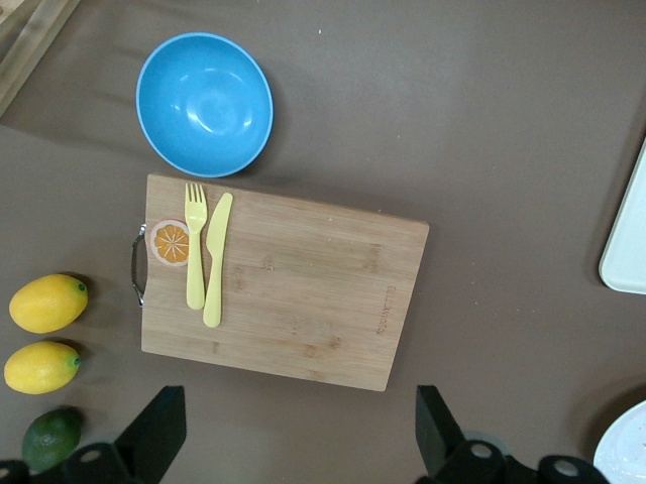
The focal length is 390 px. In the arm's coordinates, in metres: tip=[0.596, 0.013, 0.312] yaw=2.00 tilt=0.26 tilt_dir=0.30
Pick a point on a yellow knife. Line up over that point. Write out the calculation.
Yellow knife: at (216, 234)
Spot straight below the gripper: (325, 211)
Gap right in the picture ~ -0.128 m
Gap up in the picture ~ -0.025 m
Picture right, in the arm's axes = (cos(yaw), sin(yaw)) = (cos(2.00), sin(2.00)) = (-0.416, 0.909)
Picture up, in the arm's axes = (-sin(yaw), cos(yaw)) = (-0.909, -0.416)
Move = gap right * picture right + gap up * picture up = -0.128 * (-0.416, 0.909) + (-0.025) * (-0.909, -0.416) = (0.076, -0.106) m
Goal = tip + move = (0.596, 0.013) + (0.076, -0.106) = (0.672, -0.093) m
Distance to move = sqrt(0.076**2 + (-0.106)**2) = 0.130 m
Lined up before moving (within 0.02 m)? 0.130 >= 0.02, so no
